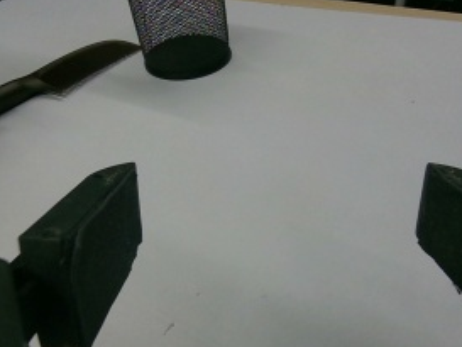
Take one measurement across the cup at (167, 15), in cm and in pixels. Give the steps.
True span ≈ 7.4 cm
Edges: (135, 20), (224, 9)
Apparent span = sqrt((224 - 135)^2 + (20 - 9)^2) = 90 px
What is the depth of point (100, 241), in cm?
7.2
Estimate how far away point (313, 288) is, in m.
0.170
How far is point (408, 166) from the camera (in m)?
0.225
